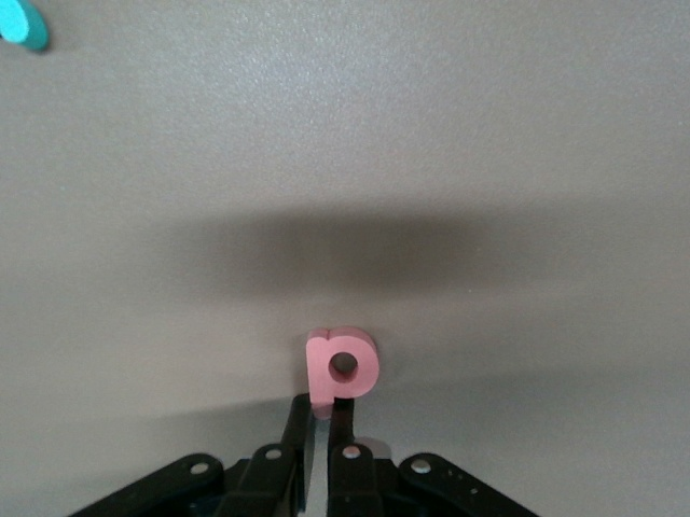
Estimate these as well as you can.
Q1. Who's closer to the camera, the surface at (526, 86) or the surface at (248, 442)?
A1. the surface at (526, 86)

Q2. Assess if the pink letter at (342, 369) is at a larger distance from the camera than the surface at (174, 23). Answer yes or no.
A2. yes

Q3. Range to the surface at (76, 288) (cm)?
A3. 14.3 cm

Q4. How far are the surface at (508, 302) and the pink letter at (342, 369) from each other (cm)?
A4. 6.3 cm

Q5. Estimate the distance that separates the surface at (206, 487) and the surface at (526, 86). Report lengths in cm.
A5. 14.6 cm

